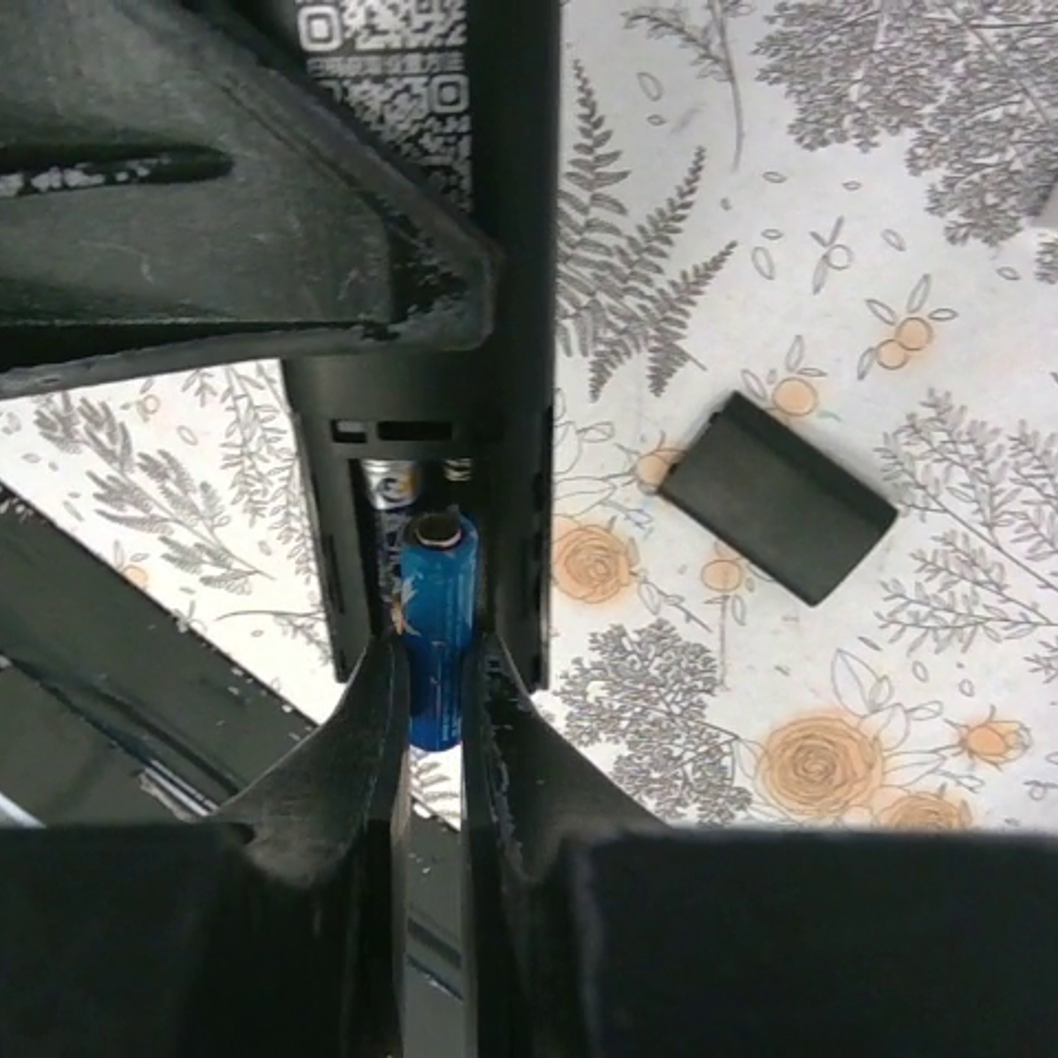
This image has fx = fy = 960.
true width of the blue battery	1.0 centimeters
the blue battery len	3.5 centimeters
